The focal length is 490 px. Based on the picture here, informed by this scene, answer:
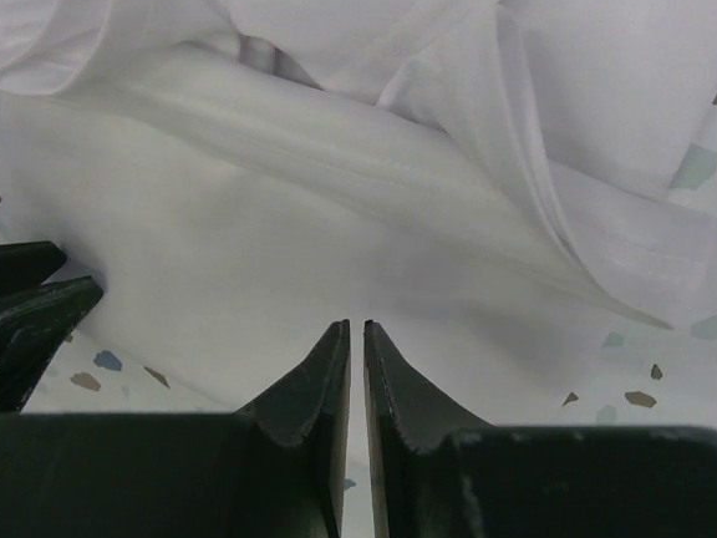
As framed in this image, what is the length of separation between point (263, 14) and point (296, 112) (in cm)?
2.9

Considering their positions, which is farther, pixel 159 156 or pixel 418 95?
pixel 159 156

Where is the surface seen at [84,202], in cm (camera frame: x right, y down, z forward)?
(-11.9, -2.9, 21.2)

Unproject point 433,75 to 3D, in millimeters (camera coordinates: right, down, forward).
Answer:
(21, -53, 135)

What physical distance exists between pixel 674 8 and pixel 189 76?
5.62 inches

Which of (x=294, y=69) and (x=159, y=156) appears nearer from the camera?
(x=294, y=69)

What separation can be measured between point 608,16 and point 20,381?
0.779 feet

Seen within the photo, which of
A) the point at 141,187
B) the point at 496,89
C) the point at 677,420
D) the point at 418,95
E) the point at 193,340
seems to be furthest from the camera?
the point at 193,340

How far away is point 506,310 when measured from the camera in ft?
0.55

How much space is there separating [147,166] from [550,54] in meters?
0.15

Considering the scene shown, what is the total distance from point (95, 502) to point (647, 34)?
16.5 centimetres

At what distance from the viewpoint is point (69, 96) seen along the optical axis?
181 mm

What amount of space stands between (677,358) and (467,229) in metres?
0.09

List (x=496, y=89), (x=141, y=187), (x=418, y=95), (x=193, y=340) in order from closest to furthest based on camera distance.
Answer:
(x=496, y=89), (x=418, y=95), (x=141, y=187), (x=193, y=340)

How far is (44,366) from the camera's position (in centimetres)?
19.6

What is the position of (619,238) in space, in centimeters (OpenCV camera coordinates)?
(6.9, -0.8, 12.9)

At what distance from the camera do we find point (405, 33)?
14.0 cm

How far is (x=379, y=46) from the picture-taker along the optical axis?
142 millimetres

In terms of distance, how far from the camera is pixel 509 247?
0.15 meters

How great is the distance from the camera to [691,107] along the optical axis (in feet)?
0.46

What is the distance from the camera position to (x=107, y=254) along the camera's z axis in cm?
21.7

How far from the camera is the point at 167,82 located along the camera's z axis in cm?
16.0

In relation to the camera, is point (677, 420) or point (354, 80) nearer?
point (354, 80)
